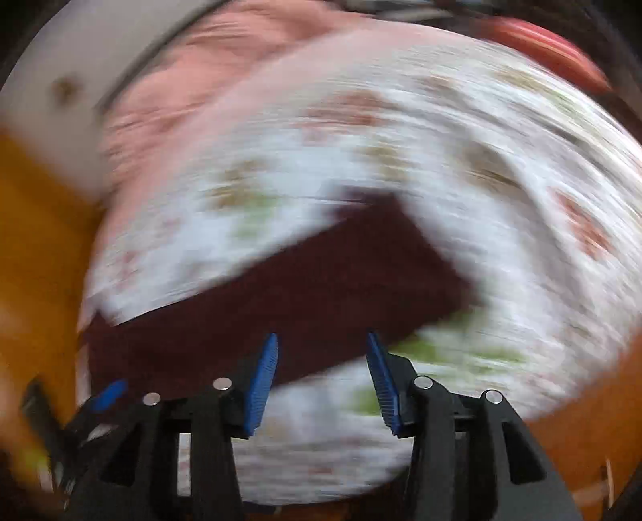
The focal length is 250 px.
- d(the spot at pixel (449, 208), the spot at pixel (464, 253)) (cm): 5.2
- the spot at pixel (162, 349)/the spot at pixel (226, 103) closer to camera: spot at pixel (162, 349)
- the spot at pixel (210, 217) → the spot at pixel (162, 349) length (cm): 22.6
- dist the spot at pixel (226, 103) to the spot at pixel (178, 212) (cm): 58.7
- estimated depth of the spot at pixel (464, 253) (cm): 19.1
- the spot at pixel (178, 212) distance from lens (cm): 44.1
